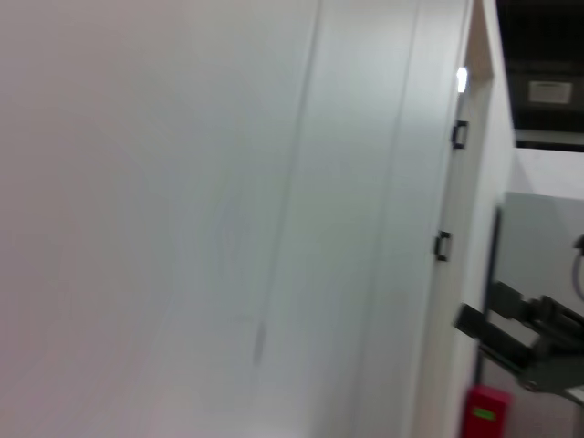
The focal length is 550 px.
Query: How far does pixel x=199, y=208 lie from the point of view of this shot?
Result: Its depth is about 1.3 ft.
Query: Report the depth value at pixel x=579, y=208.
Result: Close to 5.6 ft.
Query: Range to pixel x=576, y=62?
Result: Roughly 9.0 ft from the viewpoint.
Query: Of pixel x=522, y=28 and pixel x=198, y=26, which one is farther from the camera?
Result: Pixel x=522, y=28 is deeper.
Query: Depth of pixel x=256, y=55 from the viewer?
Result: Around 1.4 ft.
